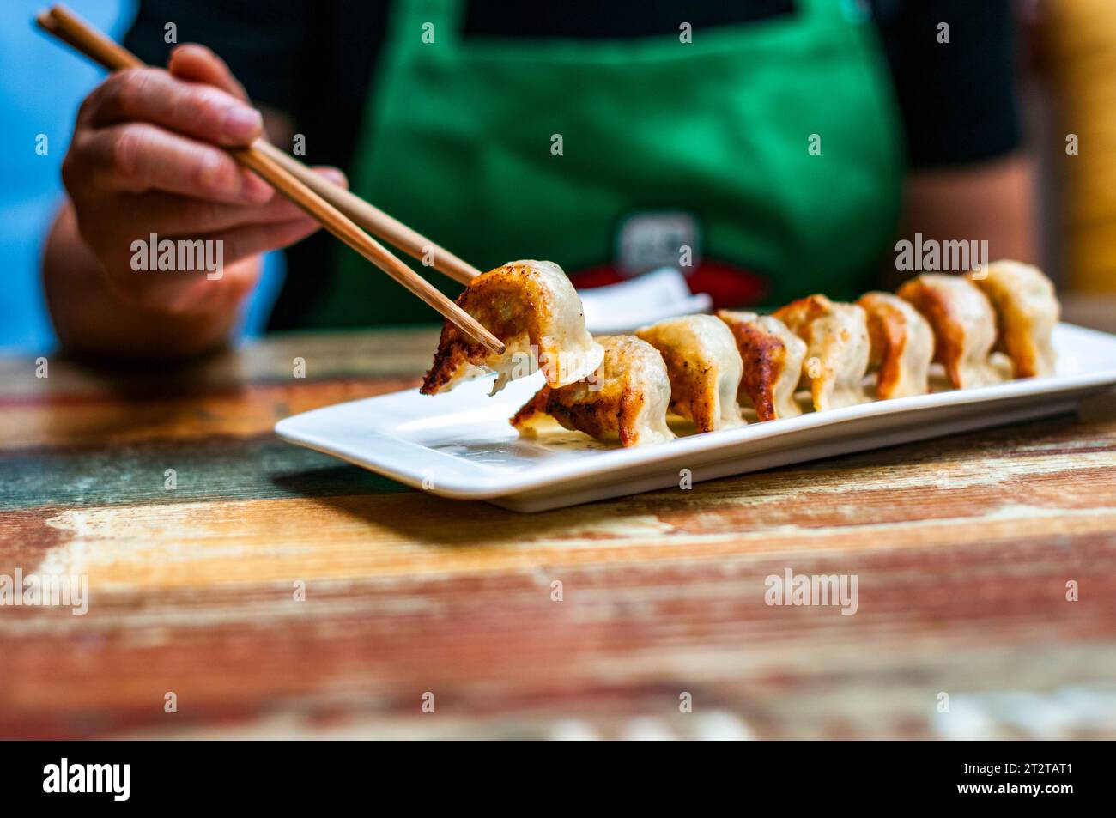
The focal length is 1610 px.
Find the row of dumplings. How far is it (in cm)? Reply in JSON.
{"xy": [806, 355], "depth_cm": 81.1}
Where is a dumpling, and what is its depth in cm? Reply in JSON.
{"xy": [521, 330], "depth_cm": 74.1}
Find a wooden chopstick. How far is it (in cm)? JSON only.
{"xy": [374, 218], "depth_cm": 80.4}
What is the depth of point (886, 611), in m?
0.625
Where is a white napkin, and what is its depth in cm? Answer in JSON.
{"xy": [640, 301], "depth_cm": 106.9}
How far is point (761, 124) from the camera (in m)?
1.246
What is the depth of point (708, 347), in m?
0.765
